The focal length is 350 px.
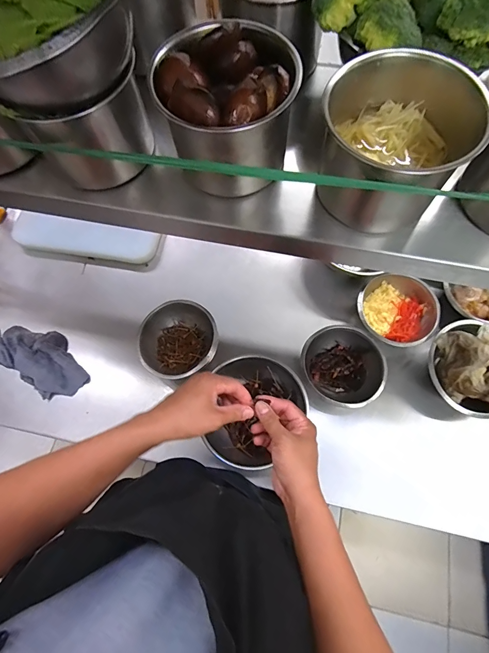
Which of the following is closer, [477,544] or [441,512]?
[441,512]

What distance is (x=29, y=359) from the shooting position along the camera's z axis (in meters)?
0.687

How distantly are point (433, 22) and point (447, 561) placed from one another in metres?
1.655

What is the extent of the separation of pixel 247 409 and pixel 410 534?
1281mm

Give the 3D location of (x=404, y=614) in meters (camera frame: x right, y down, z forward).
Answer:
(0.592, 1.066, 1.297)

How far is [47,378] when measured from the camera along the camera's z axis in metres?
0.692

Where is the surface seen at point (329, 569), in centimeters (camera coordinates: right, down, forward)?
(9.4, 26.9, 38.8)

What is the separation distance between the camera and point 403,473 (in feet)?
2.535

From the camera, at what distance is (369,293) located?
2.367 feet

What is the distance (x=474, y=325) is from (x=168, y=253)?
633 mm

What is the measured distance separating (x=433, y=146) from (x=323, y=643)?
1.612ft

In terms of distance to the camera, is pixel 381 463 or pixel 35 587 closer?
pixel 35 587

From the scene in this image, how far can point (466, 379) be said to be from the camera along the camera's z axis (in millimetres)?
609

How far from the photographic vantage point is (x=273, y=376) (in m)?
0.654

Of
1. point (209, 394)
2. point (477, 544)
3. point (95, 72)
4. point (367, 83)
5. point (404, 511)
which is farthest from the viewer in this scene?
point (477, 544)

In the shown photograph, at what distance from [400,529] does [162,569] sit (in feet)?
4.638

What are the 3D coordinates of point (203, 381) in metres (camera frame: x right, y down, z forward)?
(-0.056, 0.074, 0.476)

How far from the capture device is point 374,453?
2.676ft

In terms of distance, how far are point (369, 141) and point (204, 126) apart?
148 mm

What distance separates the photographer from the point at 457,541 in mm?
1334

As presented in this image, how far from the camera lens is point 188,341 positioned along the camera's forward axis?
2.303ft

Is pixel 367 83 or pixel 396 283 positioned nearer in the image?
pixel 367 83

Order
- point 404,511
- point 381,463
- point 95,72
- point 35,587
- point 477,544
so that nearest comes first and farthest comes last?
point 35,587 → point 95,72 → point 404,511 → point 381,463 → point 477,544
